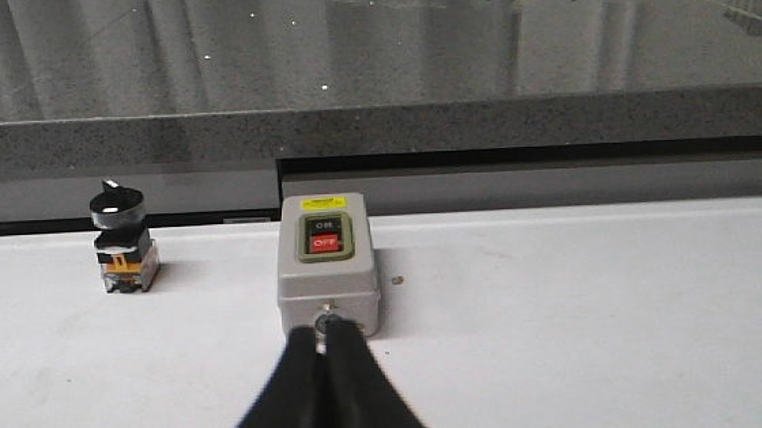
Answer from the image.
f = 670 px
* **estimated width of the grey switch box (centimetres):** 5.6
